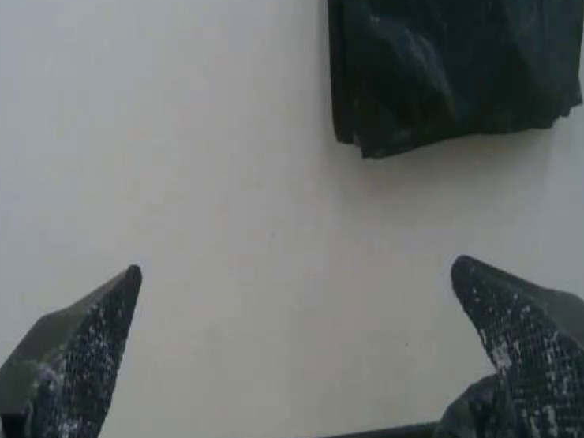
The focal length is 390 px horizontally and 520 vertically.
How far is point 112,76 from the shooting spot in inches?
19.13

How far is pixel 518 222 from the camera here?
585 mm

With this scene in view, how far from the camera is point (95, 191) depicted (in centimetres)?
51.8

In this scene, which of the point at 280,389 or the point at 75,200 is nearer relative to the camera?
the point at 75,200

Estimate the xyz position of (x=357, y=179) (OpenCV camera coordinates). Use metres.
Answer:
(0.093, -0.042, 0.559)

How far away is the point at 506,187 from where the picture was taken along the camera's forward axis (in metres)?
0.57

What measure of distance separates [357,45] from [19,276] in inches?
20.89

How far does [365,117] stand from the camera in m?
0.49

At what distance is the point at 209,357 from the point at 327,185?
27.5 cm

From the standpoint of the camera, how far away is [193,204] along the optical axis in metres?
0.54

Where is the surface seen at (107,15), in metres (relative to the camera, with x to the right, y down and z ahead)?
(-0.229, -0.190, 0.468)

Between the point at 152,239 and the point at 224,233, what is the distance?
10.4cm

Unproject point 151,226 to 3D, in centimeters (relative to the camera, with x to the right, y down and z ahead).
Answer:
(-20.2, 0.8, 53.8)

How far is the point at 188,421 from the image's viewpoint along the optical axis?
622 millimetres

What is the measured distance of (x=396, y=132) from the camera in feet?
1.62

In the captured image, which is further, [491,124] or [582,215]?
[582,215]

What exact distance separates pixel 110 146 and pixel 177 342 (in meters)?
0.24

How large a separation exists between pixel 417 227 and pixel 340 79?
211mm

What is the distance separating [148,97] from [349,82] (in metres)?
0.26

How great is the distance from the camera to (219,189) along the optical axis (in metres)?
0.54
